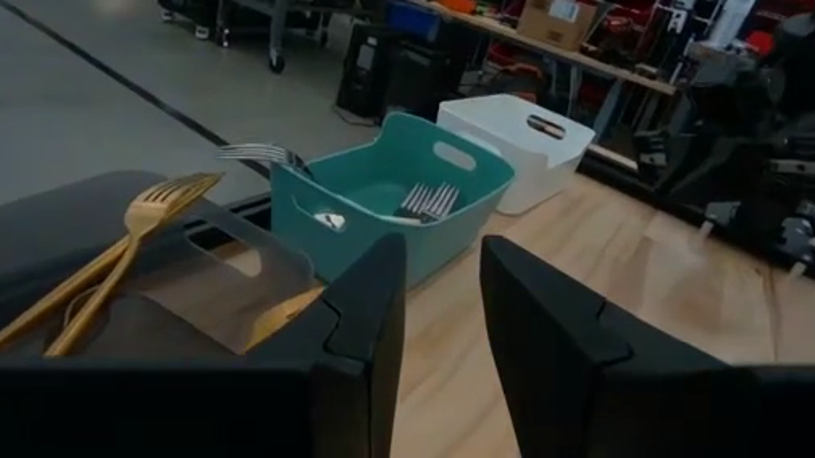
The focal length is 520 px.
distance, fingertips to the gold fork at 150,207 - 20.8 cm
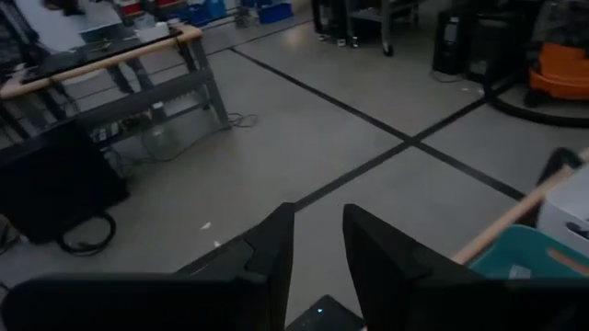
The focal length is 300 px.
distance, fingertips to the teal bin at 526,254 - 44.2 cm
